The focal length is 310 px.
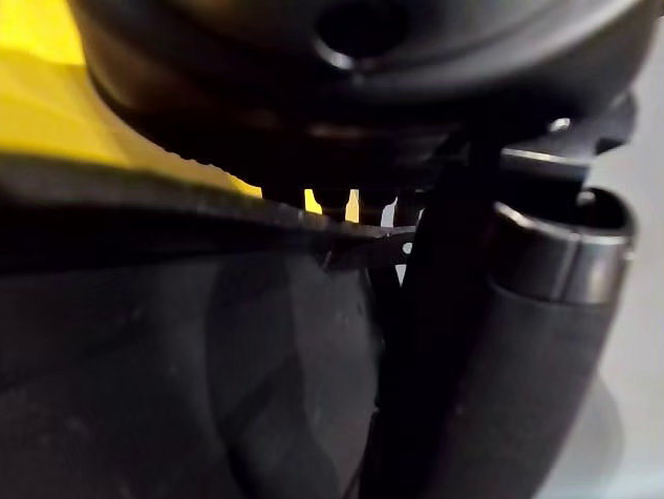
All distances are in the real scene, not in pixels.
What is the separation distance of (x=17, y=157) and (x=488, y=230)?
0.233 ft

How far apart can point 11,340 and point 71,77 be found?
3.08 inches

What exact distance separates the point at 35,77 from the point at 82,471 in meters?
0.097

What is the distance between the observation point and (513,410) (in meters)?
0.045

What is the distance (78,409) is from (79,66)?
0.096 m

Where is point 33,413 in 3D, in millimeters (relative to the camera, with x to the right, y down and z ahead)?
(-56, 31, 58)

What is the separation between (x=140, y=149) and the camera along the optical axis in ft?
0.327

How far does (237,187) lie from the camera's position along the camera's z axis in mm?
92

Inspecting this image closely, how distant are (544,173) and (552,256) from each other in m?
0.012

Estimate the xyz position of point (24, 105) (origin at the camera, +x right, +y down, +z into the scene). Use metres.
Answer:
(-0.076, -0.036, 0.081)

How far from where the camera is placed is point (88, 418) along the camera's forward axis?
0.067 metres

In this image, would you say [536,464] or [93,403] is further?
[93,403]

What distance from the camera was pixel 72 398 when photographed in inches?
2.57

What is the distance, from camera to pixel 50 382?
62 mm

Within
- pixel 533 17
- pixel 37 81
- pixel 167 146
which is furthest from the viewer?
pixel 37 81

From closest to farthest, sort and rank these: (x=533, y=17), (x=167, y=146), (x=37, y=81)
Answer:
1. (x=533, y=17)
2. (x=167, y=146)
3. (x=37, y=81)

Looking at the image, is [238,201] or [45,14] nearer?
[238,201]

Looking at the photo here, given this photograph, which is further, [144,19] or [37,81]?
[37,81]

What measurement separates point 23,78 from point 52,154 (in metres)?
0.053

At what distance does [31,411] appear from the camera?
5.8 cm

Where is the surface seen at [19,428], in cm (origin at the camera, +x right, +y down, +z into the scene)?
(-5.6, 3.2, 5.6)

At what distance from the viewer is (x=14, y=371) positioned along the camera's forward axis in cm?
5.7

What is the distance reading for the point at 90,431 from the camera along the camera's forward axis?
0.219 ft
